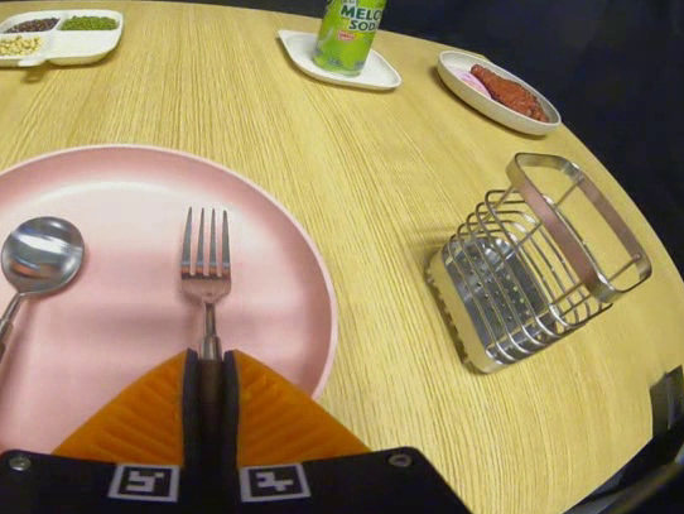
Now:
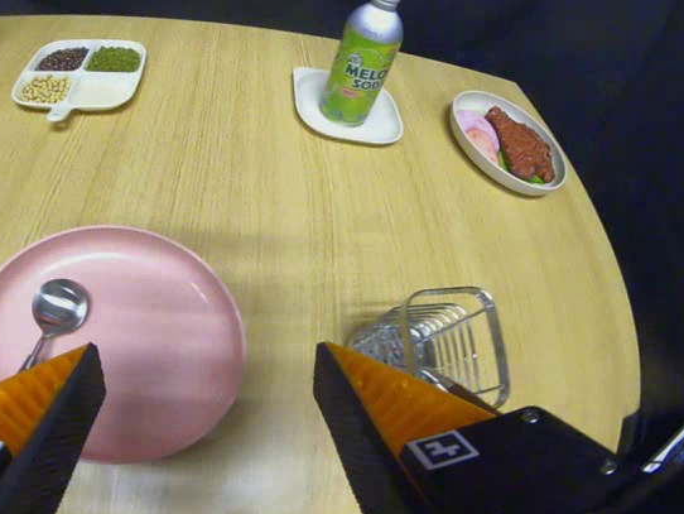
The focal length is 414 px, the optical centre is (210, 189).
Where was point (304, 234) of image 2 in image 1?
[336, 163]
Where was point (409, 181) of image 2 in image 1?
[421, 121]
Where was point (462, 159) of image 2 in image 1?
[462, 106]
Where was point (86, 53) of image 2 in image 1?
[57, 21]
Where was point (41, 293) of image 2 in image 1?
[13, 237]
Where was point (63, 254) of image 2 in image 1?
[44, 187]
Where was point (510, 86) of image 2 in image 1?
[480, 57]
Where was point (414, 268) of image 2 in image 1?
[459, 193]
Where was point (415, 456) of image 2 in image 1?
on the gripper
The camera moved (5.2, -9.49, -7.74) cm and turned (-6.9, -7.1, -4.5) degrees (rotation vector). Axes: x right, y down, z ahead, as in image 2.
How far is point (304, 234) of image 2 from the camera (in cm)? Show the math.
Match in image 1: (336, 163)
Lens distortion: too large to triangulate
Depth by eye: about 36.6 cm
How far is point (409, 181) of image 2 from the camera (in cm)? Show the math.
Match in image 1: (421, 121)
Lens distortion: too large to triangulate
Depth by eye: about 42.1 cm
